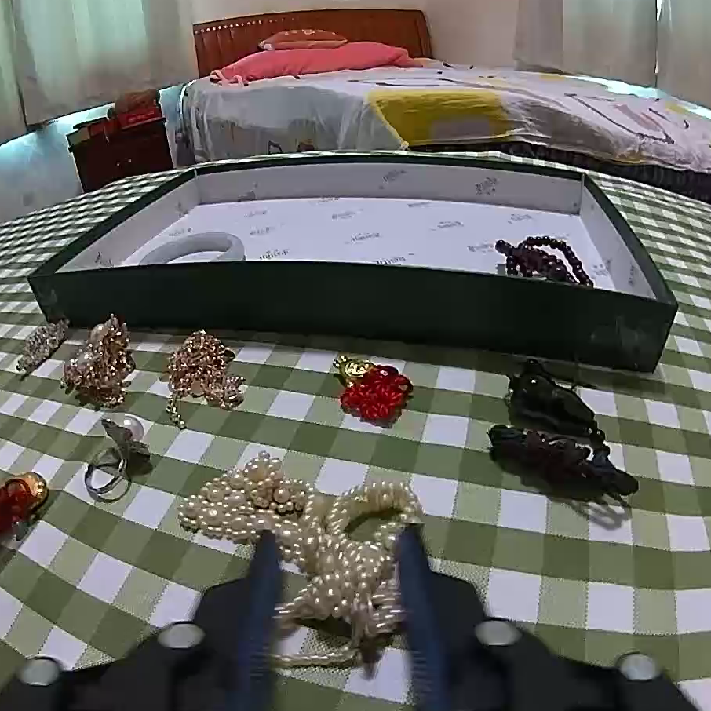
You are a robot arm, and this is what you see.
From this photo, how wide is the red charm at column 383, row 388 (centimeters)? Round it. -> 2
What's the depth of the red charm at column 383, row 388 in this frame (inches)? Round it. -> 7
